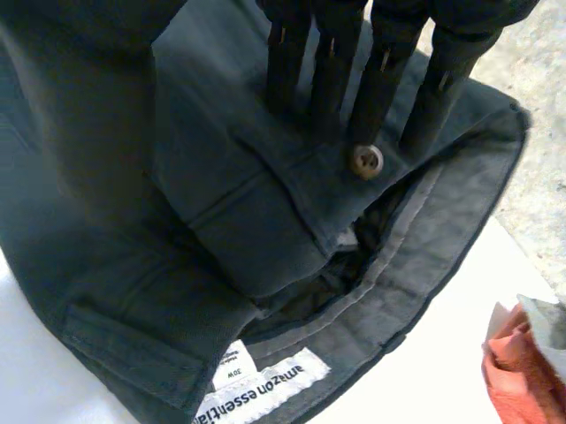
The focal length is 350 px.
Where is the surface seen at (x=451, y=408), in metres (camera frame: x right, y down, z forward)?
(0.120, 0.140, 0.241)

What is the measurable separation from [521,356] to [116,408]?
11.84 inches

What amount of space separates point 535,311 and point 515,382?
7.5cm

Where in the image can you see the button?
[364,161]

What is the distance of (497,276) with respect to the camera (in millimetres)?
441

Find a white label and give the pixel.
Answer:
[266, 389]

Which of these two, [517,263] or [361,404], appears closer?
[361,404]

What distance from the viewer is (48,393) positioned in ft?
0.38

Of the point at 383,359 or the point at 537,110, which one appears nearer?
the point at 383,359

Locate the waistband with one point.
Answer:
(323,205)

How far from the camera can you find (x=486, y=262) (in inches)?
17.60

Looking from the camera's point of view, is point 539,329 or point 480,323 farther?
point 480,323

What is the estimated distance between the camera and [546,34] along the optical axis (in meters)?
0.51

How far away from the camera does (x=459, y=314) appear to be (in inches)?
12.66

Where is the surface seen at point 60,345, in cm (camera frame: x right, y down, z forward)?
(-8.0, 5.0, 12.6)

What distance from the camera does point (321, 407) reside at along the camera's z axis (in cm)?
17.4

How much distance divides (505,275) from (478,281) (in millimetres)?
108

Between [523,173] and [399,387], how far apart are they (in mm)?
504

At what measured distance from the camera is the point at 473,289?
14.69 inches

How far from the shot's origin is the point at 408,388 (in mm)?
226
